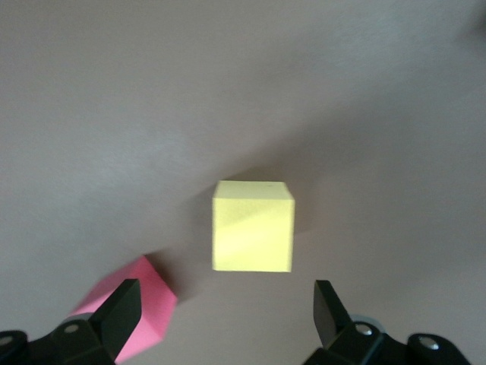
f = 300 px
If the hand keeps moving straight where it points, how far until the fingertips are level with the pink block near <159, 300>? Answer: 11.3 cm.
If the hand keeps moving straight where it points, how far until the fingertips are level with the yellow foam cube near <252, 211>? Answer: 6.3 cm.
What up/down adjustment of the end effector, in its own frame, centers it on the yellow foam cube near <252, 211>? Answer: Up: 3.8 cm.
The gripper needs to line up with the yellow foam cube near <252, 211>; what side-to-side move does that take? Answer: Right: 1.6 cm.
